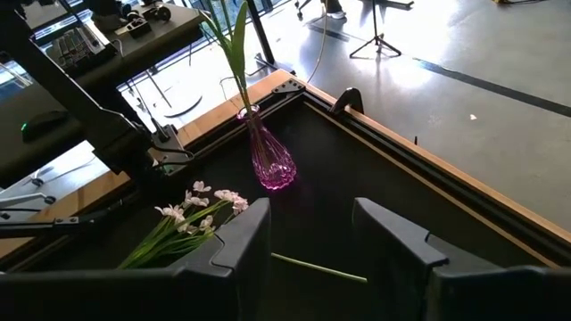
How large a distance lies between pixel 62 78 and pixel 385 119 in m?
1.67

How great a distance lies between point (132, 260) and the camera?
0.45 metres

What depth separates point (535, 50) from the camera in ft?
6.10

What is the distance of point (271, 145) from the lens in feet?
1.50

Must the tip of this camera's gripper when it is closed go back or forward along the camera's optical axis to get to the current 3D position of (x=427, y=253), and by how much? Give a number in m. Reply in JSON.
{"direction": "back", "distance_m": 0.044}

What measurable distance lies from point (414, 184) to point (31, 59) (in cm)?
58.7

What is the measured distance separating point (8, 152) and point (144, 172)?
519mm

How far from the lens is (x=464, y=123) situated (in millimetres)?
1611

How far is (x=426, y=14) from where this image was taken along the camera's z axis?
258.5 cm

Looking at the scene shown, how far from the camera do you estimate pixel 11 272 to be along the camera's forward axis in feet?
1.70

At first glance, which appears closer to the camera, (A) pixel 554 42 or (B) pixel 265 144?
(B) pixel 265 144

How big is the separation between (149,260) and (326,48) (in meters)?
2.57

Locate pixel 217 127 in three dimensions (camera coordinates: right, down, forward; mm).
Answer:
(-166, -73, 653)

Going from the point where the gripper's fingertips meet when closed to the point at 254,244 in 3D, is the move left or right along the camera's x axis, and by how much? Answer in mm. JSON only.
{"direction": "left", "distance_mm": 20}

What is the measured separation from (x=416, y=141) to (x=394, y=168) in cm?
128.2

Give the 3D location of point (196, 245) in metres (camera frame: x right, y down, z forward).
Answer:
(-0.146, 0.132, 0.448)

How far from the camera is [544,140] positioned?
54.91 inches

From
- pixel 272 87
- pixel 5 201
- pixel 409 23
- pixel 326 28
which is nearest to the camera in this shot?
pixel 272 87

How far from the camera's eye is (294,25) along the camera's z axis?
325.3 cm

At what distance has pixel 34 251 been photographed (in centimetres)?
53.9

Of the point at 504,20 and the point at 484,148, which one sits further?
the point at 504,20

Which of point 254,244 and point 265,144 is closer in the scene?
point 254,244

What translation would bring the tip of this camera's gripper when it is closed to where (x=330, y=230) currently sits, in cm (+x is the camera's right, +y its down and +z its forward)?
(4.7, 8.2, 30.8)

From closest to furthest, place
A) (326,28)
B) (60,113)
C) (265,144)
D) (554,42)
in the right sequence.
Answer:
1. (265,144)
2. (60,113)
3. (554,42)
4. (326,28)

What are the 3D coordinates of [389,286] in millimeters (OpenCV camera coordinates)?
(27, 34, 78)

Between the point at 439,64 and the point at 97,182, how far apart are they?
216.3cm

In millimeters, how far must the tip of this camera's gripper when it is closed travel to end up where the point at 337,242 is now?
311
